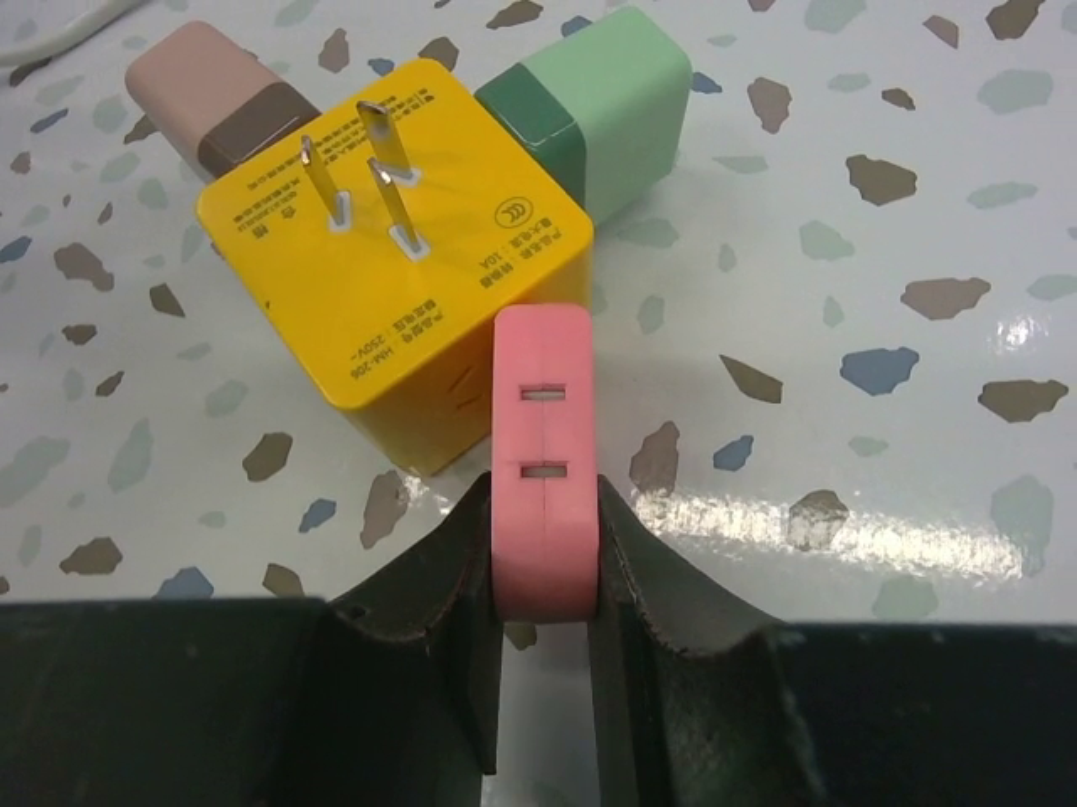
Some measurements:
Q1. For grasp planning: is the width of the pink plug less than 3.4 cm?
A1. yes

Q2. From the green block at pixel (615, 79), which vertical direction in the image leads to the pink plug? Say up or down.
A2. down

